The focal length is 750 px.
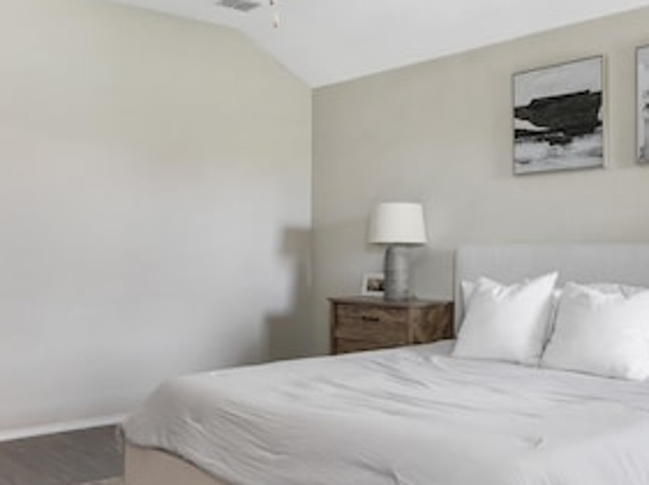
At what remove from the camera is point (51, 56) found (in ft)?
15.9

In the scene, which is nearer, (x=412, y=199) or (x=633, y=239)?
(x=633, y=239)

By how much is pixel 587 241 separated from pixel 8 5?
3677 mm

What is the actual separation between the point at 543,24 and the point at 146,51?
2.63 metres

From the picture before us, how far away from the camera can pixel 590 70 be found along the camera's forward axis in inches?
163

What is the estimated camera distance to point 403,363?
3567 millimetres

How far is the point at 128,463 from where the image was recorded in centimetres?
339

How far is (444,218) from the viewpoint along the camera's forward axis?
5.05 meters

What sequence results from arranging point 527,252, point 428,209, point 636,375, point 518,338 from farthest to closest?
point 428,209 → point 527,252 → point 518,338 → point 636,375

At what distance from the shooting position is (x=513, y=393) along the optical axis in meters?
2.77

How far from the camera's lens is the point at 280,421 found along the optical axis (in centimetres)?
253

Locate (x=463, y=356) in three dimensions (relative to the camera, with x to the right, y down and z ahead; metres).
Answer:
(0.71, 0.58, 3.77)

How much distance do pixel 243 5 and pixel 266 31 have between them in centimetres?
51

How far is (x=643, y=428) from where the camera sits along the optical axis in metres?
2.23

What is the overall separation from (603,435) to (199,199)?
3.85 metres

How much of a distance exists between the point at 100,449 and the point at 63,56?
242 centimetres

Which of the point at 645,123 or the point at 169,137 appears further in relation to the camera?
the point at 169,137

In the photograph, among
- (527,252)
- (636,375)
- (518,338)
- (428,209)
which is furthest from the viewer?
(428,209)

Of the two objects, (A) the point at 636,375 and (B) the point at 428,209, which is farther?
(B) the point at 428,209

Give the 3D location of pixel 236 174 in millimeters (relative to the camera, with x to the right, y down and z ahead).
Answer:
(-632, -505, 5681)

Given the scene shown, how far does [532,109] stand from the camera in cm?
445

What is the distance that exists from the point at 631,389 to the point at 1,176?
146 inches

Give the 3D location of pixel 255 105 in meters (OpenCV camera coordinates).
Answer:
(-0.50, -1.04, 5.79)
